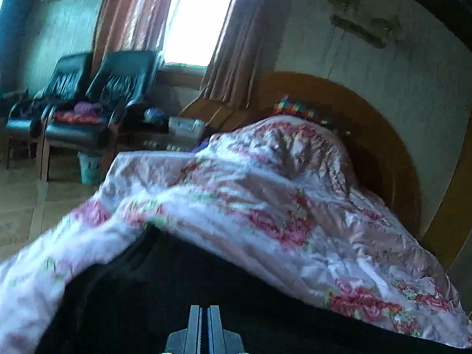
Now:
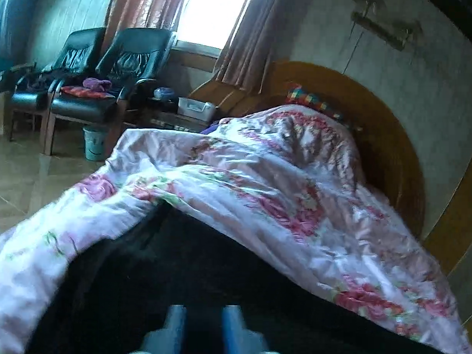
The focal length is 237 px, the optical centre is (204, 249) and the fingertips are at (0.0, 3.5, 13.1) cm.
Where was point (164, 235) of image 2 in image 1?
[154, 257]
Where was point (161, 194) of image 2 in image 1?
[150, 218]
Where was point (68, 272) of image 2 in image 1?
[64, 294]
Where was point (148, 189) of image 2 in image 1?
[139, 213]
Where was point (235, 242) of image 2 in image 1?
[223, 260]
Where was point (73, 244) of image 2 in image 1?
[69, 269]
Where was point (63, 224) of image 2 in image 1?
[60, 251]
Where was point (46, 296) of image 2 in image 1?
[48, 316]
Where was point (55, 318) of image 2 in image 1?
[56, 336]
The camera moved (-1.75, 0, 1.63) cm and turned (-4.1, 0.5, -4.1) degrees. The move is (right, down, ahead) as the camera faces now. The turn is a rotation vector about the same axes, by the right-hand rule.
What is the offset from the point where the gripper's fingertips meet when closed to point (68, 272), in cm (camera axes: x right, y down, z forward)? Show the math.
Same point in image 1: (64, 294)
Lens distortion: too large to triangulate
Estimated depth: about 17.6 cm
Right of the camera: about -11.5 cm
Down from the camera: about 1.9 cm
From the fingertips = (right, down, depth) - fingertips = (-11.5, 1.9, 17.6) - (0.0, 3.5, 13.1) = (-11.5, -1.6, 4.5) cm
If I closed now, would that point be between the fingertips? no
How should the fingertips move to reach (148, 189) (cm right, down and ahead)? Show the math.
Same point in image 1: (139, 213)
Lens distortion: small
Corrected for the turn = (139, 213) rotated by (4.1, -0.5, 4.1) degrees = (139, 191)
Disparity in x = 139 - 148 = -9 px, too small to triangulate
Estimated depth: about 33.0 cm
Right of the camera: about -8.1 cm
Down from the camera: about -8.8 cm
From the fingertips = (right, down, depth) - fingertips = (-8.1, -8.8, 33.0) - (0.0, 3.5, 13.1) = (-8.1, -12.3, 19.9) cm
If I closed now, would that point be between the fingertips? no
